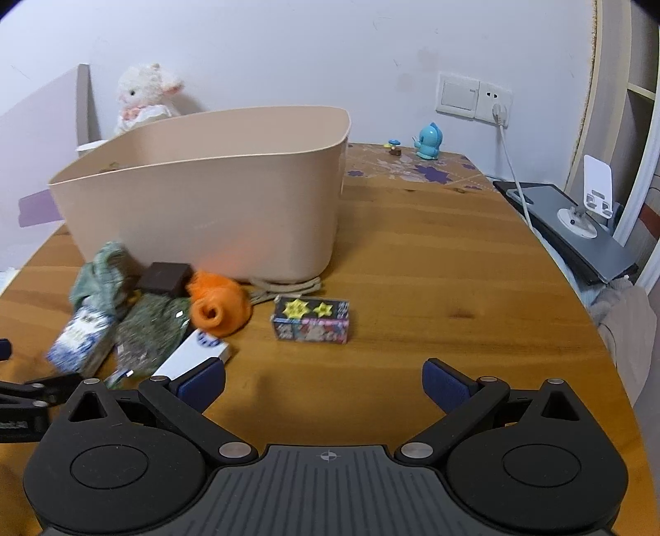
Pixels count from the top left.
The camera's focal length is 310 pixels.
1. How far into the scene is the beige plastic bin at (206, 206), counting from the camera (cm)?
19.7 cm
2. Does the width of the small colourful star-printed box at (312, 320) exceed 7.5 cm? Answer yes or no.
No
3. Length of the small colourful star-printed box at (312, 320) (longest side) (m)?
0.053 m
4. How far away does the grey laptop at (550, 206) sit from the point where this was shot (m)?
0.499 m
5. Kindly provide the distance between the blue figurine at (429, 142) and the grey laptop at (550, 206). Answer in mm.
287 mm
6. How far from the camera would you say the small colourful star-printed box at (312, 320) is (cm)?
20.3 cm
